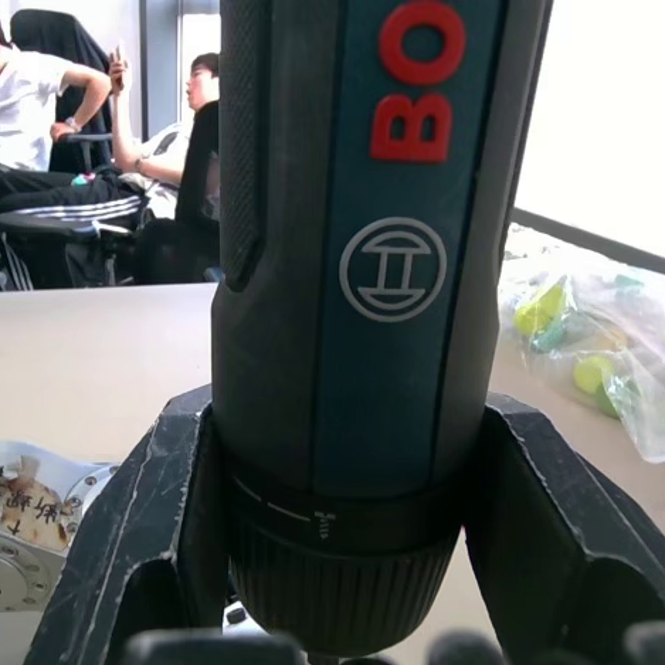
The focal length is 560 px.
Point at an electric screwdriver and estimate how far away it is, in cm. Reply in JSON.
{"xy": [373, 155], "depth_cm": 5.7}
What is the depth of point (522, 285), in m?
0.608
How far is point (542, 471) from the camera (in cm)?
6.5
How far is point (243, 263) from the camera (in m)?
0.064
